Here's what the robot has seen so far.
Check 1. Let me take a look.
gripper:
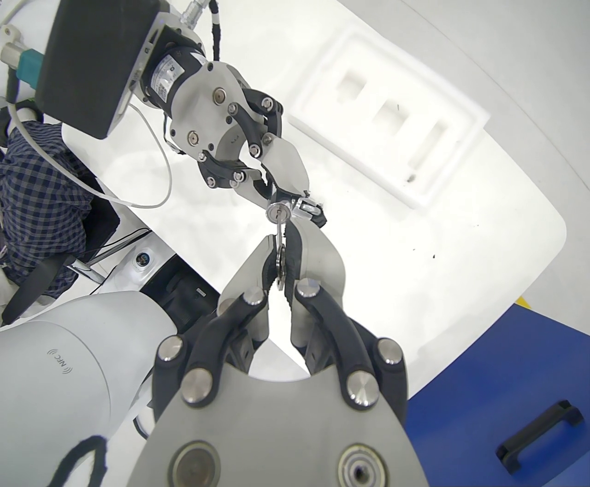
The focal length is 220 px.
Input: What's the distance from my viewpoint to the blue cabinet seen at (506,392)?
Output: 363mm.
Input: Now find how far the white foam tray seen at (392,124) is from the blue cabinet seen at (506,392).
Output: 544mm.
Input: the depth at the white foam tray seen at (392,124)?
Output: 389mm.
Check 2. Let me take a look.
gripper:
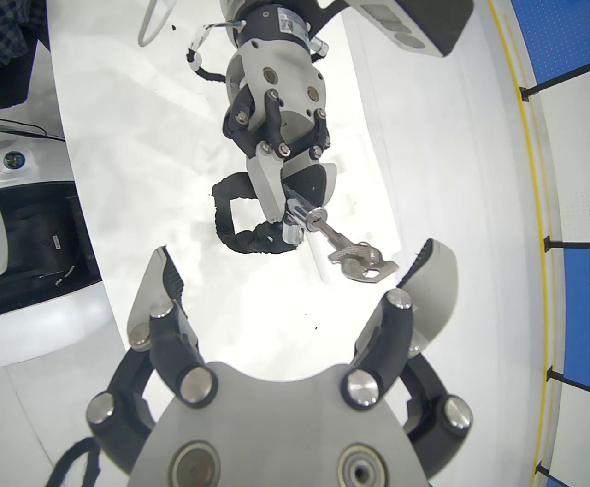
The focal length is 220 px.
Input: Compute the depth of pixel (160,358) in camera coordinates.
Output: 63mm.
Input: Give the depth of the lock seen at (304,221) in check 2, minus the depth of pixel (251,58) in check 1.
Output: -269mm.
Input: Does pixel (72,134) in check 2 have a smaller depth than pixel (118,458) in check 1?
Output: Yes.
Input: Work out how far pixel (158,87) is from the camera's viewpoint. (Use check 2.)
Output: 379mm.
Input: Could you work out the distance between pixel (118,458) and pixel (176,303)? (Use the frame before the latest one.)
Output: 1520mm.
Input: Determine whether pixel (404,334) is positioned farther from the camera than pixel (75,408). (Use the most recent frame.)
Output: No.
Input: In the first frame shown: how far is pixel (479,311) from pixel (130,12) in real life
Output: 631mm.
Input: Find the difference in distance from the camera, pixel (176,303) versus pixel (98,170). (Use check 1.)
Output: 349mm.
